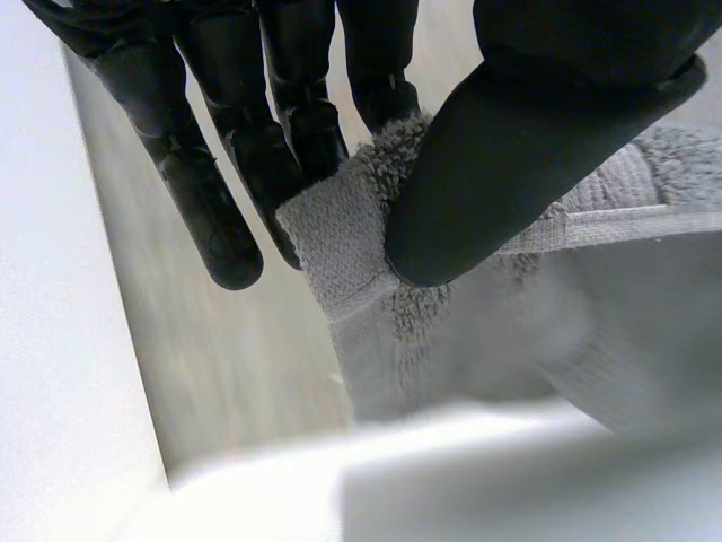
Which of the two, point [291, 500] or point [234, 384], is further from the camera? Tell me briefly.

Point [234, 384] is the farther one.

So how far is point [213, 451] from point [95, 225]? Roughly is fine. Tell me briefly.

That's roughly 31 cm.

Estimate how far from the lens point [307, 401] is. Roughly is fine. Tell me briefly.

About 56 cm from the camera.

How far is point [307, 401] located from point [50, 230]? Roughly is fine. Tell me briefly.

Approximately 34 cm.

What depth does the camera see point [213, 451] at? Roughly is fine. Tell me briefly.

It's roughly 56 cm from the lens.

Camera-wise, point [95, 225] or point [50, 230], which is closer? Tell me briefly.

Point [50, 230] is closer.

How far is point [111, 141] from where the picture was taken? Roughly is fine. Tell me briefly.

I'd say 53 cm.

